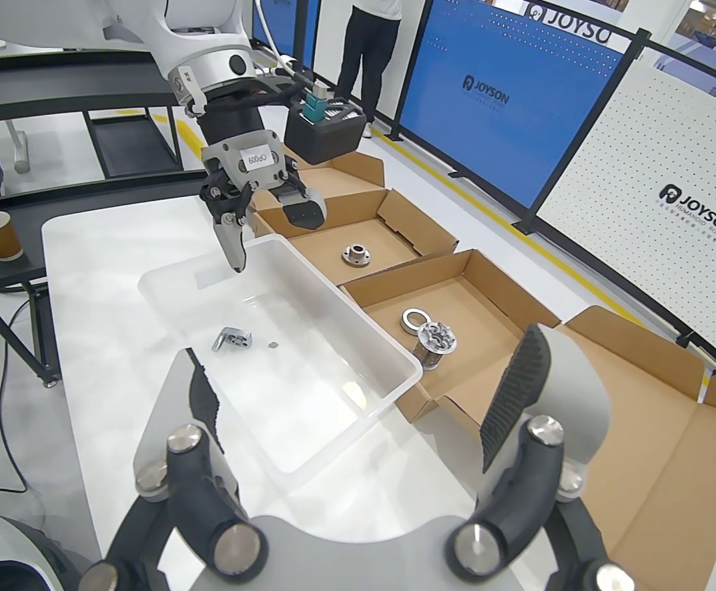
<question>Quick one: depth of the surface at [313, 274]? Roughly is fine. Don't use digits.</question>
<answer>Forty-four centimetres.</answer>
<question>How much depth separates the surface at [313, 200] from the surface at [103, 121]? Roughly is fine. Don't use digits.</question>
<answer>One hundred fifty-eight centimetres.</answer>
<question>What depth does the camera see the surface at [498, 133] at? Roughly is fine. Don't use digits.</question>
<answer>Two hundred four centimetres.</answer>
